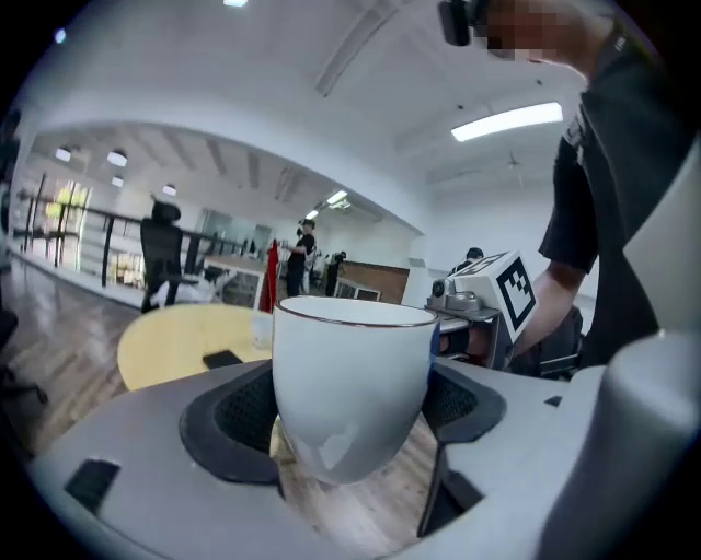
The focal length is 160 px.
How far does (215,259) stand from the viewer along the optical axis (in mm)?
1781

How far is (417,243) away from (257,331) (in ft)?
11.084

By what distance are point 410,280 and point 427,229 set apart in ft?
3.658

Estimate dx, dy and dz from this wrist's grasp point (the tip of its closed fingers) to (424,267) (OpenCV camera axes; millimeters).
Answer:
(1419, -283, 3005)

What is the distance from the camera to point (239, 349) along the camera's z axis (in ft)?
1.271

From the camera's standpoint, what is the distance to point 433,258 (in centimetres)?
290.6

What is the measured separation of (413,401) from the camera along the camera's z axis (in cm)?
6.2

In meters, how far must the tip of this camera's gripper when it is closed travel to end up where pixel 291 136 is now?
2.567

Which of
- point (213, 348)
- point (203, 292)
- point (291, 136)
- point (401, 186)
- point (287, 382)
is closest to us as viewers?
point (287, 382)

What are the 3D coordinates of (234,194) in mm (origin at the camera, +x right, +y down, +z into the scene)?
(-3818, -2771, 4363)

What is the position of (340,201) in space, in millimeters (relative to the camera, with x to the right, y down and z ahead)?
(-325, -2050, 4127)

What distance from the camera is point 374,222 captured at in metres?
4.711

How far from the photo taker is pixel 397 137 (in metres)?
2.221

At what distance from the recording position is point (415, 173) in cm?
277.4

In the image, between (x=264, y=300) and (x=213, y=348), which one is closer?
(x=213, y=348)

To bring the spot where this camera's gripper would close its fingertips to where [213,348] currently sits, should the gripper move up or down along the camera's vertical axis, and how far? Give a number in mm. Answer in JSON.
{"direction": "down", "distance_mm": 132}

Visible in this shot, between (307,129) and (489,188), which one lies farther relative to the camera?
(489,188)

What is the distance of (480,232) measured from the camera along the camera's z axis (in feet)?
7.502

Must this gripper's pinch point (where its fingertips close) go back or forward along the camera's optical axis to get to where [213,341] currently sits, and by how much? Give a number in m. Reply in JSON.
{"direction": "forward", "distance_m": 0.258}

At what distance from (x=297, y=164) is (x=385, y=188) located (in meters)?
1.410

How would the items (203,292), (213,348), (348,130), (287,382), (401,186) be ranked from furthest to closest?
(401,186) → (348,130) → (203,292) → (213,348) → (287,382)

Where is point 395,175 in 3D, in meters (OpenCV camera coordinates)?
(0.759, -1.810, 2.556)

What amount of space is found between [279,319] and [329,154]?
2.578 metres

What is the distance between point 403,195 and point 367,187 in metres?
0.786

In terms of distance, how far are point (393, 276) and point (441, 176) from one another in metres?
2.336

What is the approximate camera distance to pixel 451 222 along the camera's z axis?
2.737m

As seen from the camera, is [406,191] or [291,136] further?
[406,191]
